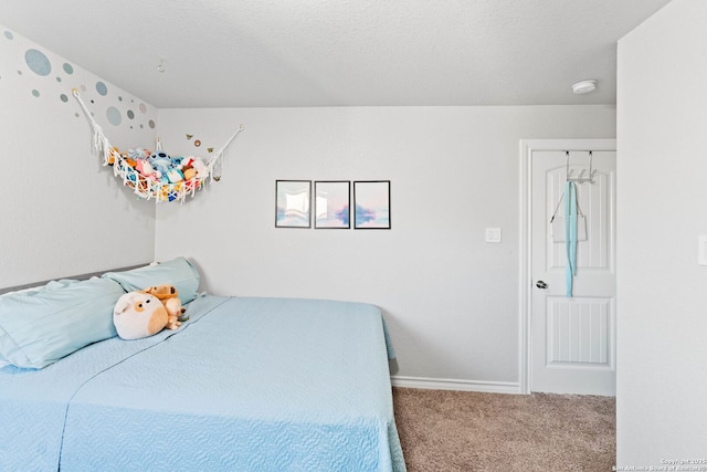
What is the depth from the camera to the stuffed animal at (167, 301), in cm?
198.4
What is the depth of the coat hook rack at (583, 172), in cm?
256.4
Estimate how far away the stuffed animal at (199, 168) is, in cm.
256.4
